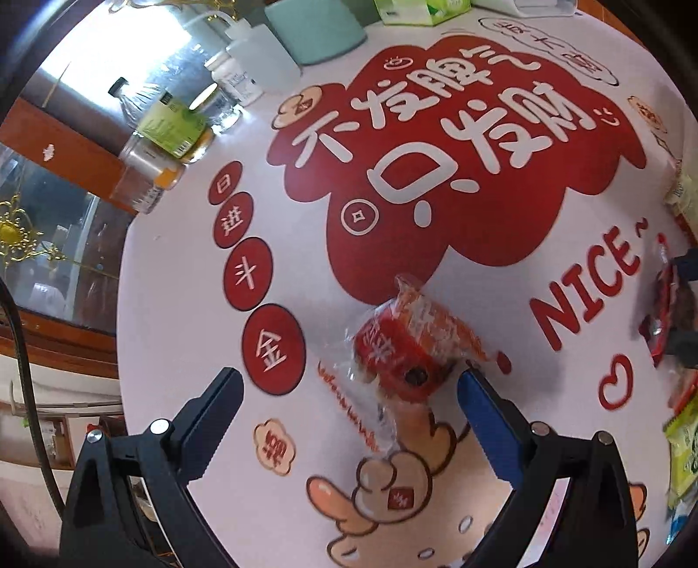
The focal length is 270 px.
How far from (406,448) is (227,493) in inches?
6.18

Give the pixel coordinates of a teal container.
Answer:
[314, 31]

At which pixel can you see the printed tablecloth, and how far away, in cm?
(480, 184), 14.5 cm

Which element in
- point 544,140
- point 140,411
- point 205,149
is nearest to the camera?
point 544,140

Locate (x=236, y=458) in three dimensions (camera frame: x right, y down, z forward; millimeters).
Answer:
(-85, 124, 165)

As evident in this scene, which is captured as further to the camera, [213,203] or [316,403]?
[213,203]

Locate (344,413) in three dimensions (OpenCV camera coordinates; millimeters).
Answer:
(-1, 67, 144)

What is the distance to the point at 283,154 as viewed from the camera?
0.23 meters

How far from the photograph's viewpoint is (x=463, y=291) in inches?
5.33

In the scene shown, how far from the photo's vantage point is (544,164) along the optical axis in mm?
128

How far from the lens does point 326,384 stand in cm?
15.3

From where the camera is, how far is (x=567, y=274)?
0.11 meters

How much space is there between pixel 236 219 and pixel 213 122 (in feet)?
0.73

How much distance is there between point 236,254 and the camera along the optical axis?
0.707 ft

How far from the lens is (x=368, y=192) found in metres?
0.18

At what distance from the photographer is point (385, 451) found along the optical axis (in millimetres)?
129

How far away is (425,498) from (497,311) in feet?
0.36

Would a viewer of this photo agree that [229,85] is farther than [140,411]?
Yes
